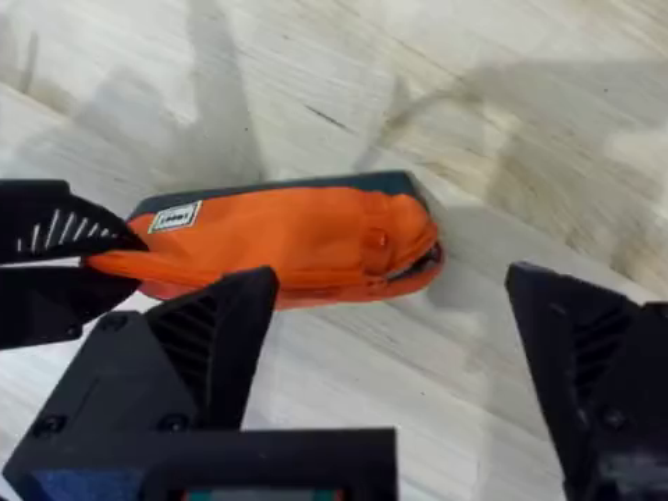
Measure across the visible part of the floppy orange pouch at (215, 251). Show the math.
Real size ≈ 20.2 cm
Edge pixels: (90, 264), (437, 230)
Size in the image = √((437 − 90)² + (264 − 230)²) = 349 px
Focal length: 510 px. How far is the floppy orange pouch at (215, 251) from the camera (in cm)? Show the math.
Distance = focal length × real size ÷ size in the image = 510 × 20.2 ÷ 349 = 29.5 cm
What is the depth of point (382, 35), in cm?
33.1
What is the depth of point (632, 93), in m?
0.319
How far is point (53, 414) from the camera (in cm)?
11.0
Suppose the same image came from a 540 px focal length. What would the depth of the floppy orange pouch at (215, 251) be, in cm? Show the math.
Distance = focal length × real size ÷ size in the image = 540 × 20.2 ÷ 349 = 31.3 cm
